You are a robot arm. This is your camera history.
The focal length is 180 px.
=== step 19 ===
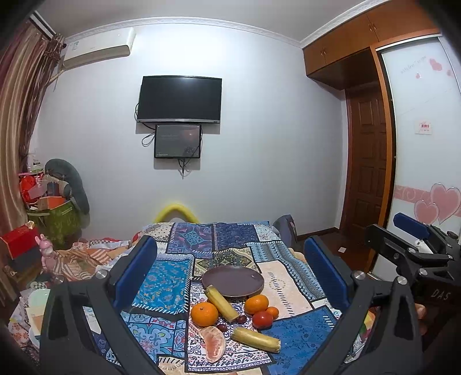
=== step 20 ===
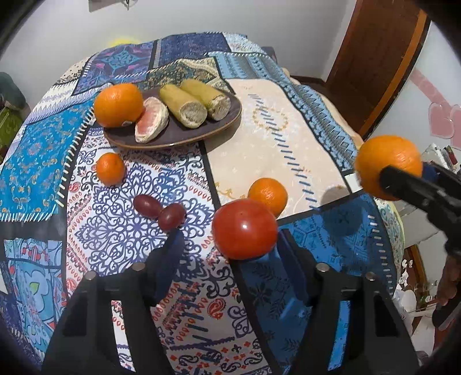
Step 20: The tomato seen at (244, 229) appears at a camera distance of 0.11 m.
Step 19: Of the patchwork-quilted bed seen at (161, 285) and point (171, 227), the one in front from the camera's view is the patchwork-quilted bed seen at (161, 285).
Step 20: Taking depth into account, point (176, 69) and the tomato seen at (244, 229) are 0.36 m apart.
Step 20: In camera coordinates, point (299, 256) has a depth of 0.08 m.
